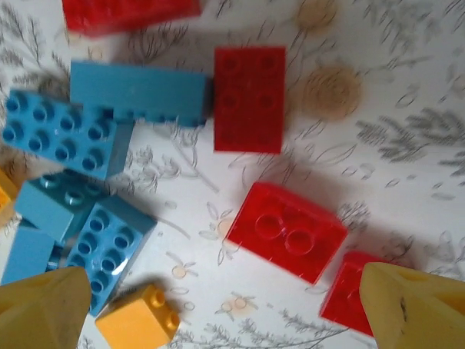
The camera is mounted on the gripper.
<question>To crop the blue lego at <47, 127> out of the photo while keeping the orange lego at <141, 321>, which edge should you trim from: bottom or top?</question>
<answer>Top.</answer>
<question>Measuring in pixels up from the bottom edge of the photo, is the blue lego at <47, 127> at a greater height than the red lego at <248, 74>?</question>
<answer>No.</answer>
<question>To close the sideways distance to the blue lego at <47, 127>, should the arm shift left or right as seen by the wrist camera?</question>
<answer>Left.</answer>
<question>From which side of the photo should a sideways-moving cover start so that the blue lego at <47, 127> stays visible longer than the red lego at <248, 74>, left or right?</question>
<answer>Right.</answer>
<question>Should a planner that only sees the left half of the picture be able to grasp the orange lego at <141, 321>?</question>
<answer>Yes.</answer>
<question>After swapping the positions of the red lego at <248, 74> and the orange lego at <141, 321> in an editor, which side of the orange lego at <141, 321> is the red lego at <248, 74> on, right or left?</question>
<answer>Left.</answer>
